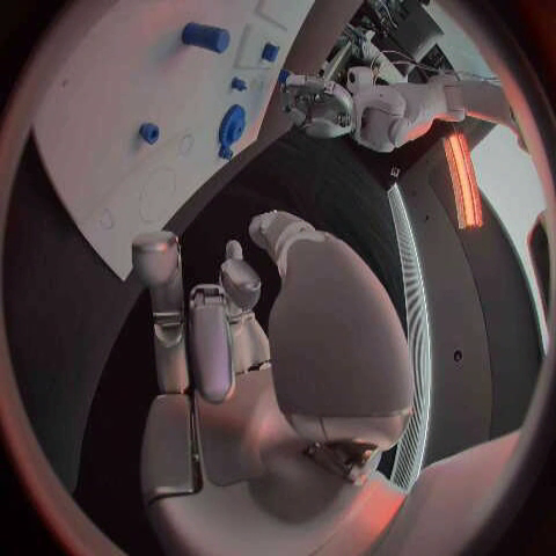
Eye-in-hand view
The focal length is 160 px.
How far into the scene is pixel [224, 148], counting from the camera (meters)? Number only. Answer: 0.234
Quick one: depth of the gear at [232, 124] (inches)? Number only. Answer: 7.8
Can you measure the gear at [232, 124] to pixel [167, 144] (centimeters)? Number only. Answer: 11.9
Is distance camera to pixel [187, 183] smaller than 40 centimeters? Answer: yes
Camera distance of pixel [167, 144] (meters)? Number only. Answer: 0.125
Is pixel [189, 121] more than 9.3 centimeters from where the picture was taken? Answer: yes
